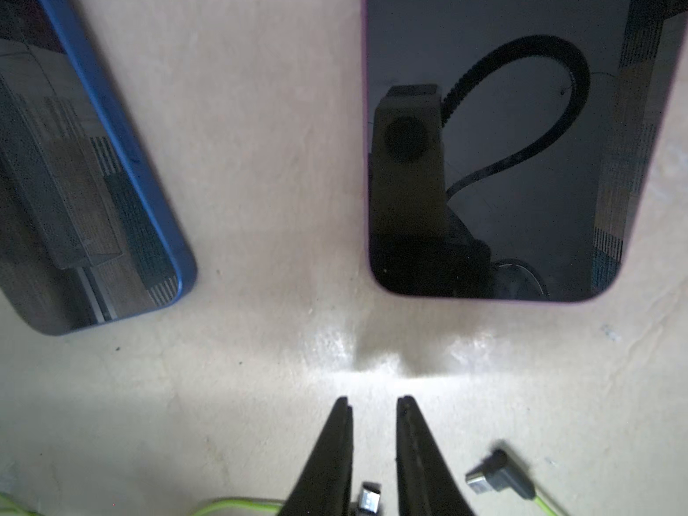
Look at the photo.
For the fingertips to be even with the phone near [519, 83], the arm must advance 0.9 in.
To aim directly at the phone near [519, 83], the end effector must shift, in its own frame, up.
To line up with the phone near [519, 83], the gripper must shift right.
